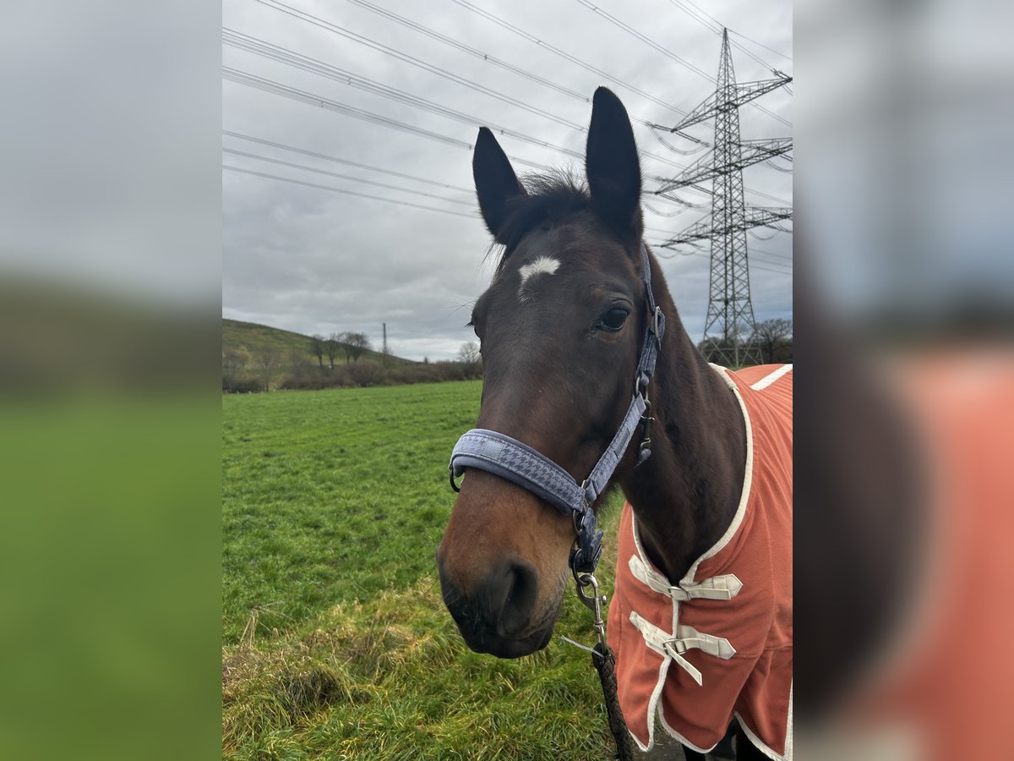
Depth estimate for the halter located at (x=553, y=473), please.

87.5 cm

